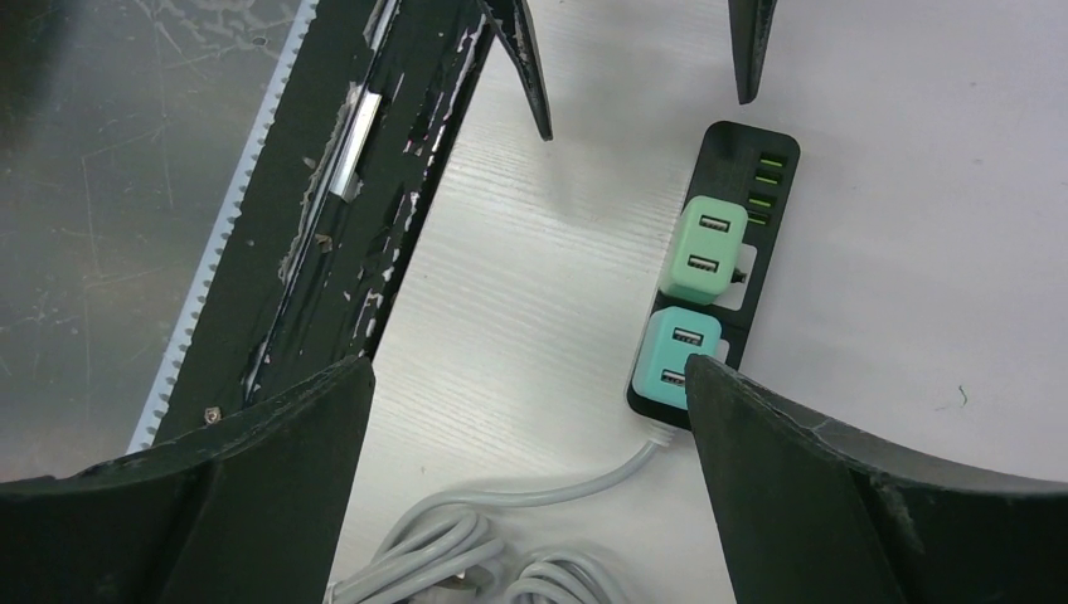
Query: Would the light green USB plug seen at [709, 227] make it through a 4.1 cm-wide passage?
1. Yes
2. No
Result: 1.
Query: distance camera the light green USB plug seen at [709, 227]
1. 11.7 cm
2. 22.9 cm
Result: 2.
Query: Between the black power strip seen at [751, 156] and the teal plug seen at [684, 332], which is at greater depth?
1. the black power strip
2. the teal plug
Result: 1.
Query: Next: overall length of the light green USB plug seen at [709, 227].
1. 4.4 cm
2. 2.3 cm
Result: 1.
